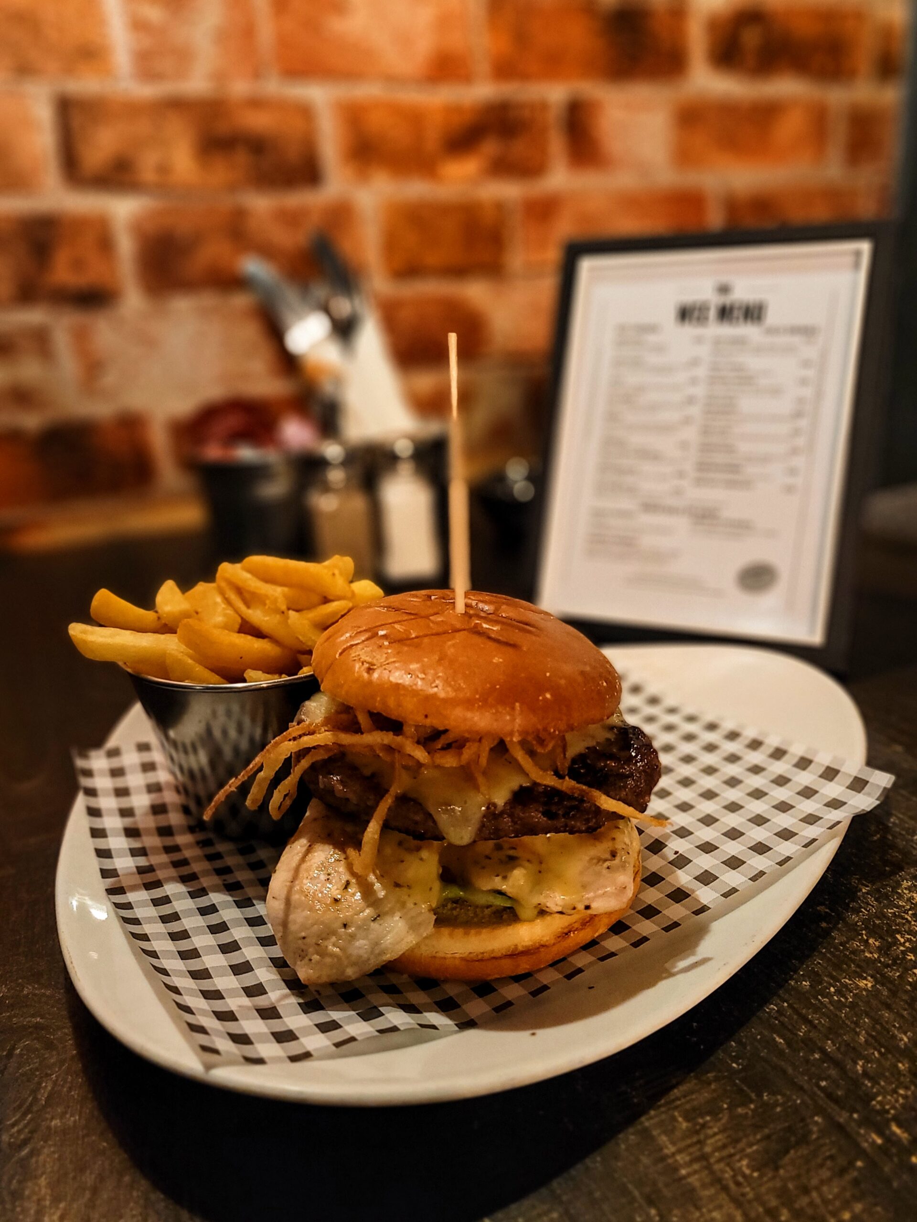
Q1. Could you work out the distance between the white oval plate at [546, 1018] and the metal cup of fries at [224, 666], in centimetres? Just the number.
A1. 17.3

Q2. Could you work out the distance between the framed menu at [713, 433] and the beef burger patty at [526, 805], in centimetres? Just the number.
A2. 28.7

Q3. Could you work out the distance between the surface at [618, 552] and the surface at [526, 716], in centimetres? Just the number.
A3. 27.0

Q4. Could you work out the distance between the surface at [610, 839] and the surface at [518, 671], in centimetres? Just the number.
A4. 6.8

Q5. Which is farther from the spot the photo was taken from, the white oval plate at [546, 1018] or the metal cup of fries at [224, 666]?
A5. metal cup of fries

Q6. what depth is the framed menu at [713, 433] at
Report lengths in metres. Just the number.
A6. 0.632

